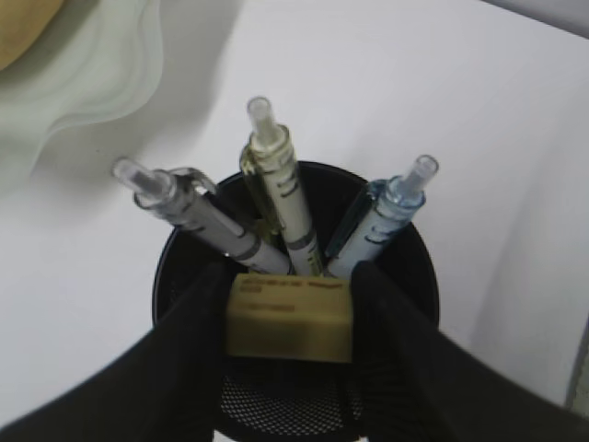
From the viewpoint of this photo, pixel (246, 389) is 14.5 centimeters away.
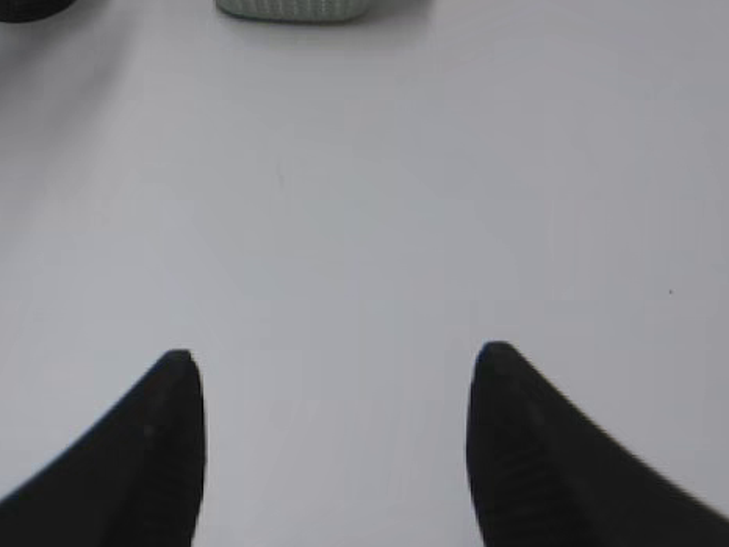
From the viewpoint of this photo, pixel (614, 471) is 8.4 centimeters away.
